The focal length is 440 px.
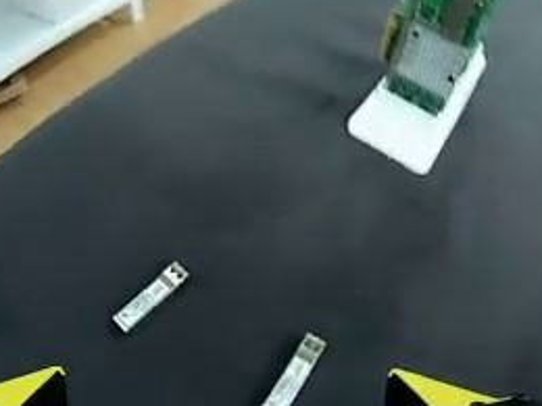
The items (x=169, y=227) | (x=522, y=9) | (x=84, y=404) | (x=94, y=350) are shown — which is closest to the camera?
(x=84, y=404)

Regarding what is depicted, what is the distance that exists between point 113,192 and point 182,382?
0.15 m

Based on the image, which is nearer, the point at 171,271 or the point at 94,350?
the point at 94,350

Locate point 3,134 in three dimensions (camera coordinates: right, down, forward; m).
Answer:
(-0.925, -0.249, 1.312)

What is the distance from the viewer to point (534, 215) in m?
0.34

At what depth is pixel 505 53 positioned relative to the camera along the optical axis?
0.49m

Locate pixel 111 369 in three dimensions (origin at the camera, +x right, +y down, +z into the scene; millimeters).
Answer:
(-96, 103, 243)

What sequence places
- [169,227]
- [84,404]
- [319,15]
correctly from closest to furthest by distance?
[84,404], [169,227], [319,15]

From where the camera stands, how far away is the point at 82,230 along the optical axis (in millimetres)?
297

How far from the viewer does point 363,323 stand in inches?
10.93

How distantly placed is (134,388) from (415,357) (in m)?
0.18

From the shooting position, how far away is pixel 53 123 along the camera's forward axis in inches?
13.97

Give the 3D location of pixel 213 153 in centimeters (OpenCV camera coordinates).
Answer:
(-4.6, -4.0, 34.9)

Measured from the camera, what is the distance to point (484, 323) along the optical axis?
284 millimetres

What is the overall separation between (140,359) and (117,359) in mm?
15

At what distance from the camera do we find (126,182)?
1.068 feet

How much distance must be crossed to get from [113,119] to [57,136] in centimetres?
5.2

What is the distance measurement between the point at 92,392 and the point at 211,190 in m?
0.17

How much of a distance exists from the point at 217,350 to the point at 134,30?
1724 mm

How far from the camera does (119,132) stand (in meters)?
0.35

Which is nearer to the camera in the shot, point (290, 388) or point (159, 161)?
point (290, 388)

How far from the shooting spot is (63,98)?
4.671 ft
